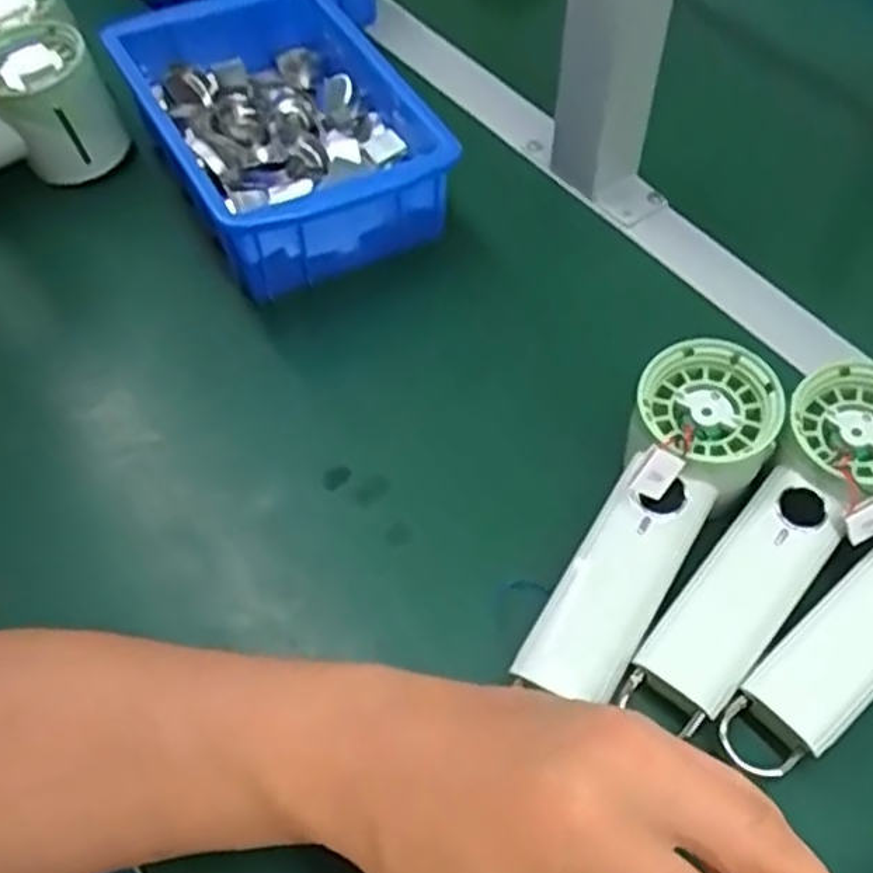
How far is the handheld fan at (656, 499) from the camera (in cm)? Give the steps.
Opposite edges: (733, 342), (571, 700)
Actual size ≈ 16.9 cm
Apparent size = √((733 − 571)² + (700 − 342)²) = 393 px
Focal length ≈ 860 px
Depth = focal length × actual size ÷ apparent size = 860 × 16.9 ÷ 393 = 37.0 cm
